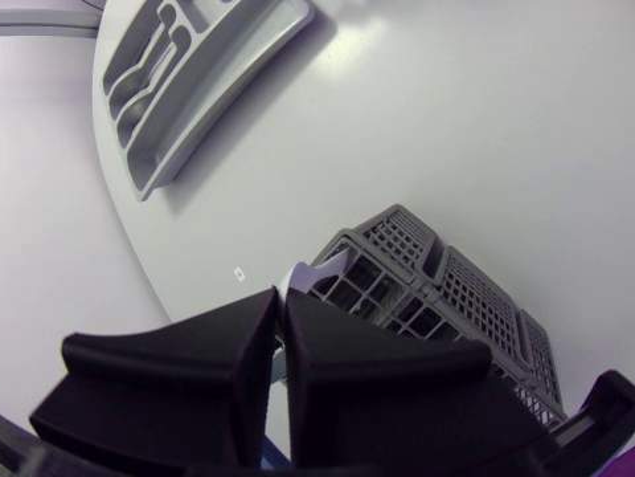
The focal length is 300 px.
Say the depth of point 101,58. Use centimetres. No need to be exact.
Around 49 cm
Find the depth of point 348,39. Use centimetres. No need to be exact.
Around 25 cm
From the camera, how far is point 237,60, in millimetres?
Around 311 mm
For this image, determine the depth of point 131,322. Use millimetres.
Around 490 mm
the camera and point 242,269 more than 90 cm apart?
No
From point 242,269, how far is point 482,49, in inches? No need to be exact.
Around 15 in
